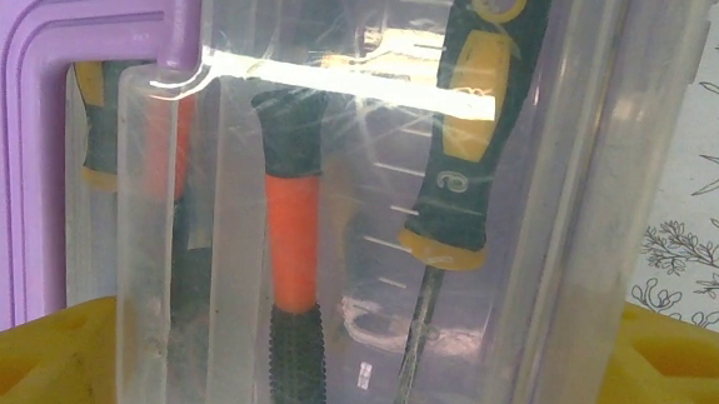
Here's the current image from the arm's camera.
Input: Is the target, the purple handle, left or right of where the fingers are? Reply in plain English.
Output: Hmm, left.
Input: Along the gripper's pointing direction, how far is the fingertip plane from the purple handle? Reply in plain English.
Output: I'd say 0.011 m.
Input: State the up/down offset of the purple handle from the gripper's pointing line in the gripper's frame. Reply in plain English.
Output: Estimate: 0.058 m up.
